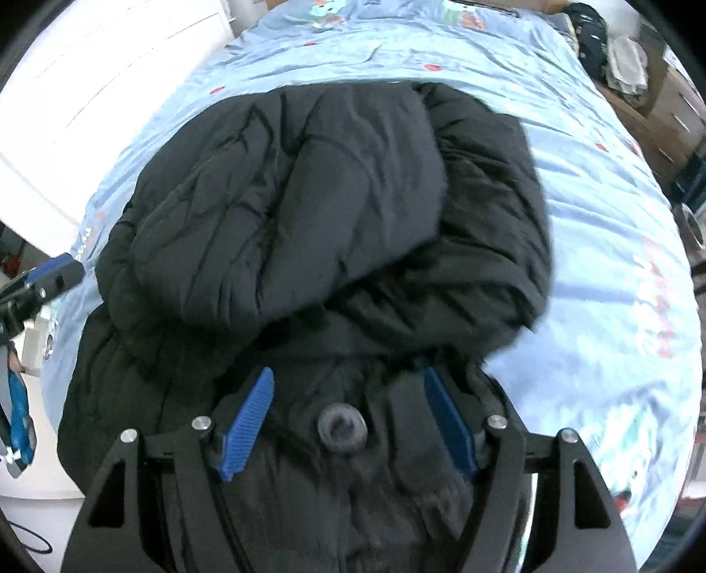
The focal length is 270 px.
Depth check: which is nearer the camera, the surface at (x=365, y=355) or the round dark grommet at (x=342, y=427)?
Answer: The round dark grommet at (x=342, y=427).
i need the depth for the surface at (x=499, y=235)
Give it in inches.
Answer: Around 6.2 inches.
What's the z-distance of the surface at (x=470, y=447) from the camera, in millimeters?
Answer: Around 62 millimeters.
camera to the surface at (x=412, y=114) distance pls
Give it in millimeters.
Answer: Around 190 millimeters.
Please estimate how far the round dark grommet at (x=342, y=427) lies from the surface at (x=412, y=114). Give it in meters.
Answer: Around 0.244 meters.
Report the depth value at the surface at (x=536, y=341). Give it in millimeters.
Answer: Around 196 millimeters.
